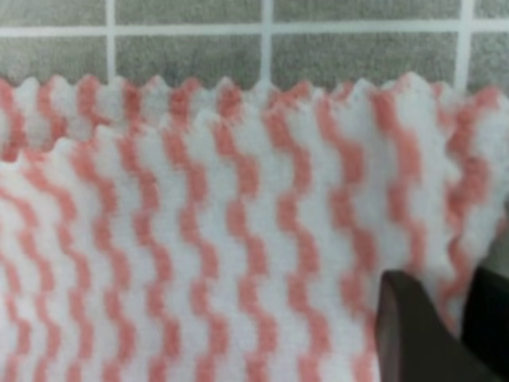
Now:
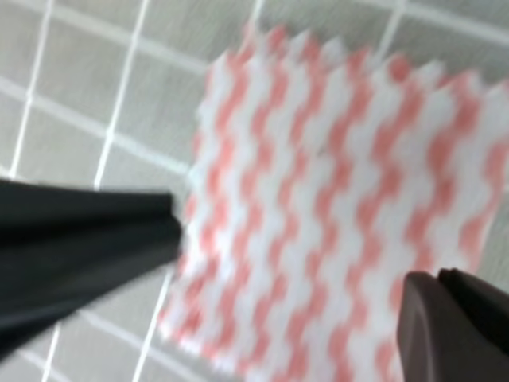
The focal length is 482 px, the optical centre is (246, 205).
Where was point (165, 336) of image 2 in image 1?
out of view
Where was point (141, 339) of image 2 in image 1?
out of view
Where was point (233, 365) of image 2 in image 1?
out of view
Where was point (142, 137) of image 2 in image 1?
out of view
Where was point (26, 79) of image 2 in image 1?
out of view
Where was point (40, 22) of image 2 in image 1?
out of view
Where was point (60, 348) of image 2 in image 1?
out of view
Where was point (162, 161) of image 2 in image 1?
out of view
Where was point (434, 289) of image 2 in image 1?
on the gripper
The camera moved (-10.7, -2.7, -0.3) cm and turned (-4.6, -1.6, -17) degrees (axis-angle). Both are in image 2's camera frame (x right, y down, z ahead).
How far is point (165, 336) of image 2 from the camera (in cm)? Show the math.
Match in image 1: out of view, so can't triangulate
Estimated depth ≈ 21.1 cm
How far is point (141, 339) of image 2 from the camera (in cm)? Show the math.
Match in image 1: out of view, so can't triangulate
Estimated depth ≈ 21.7 cm
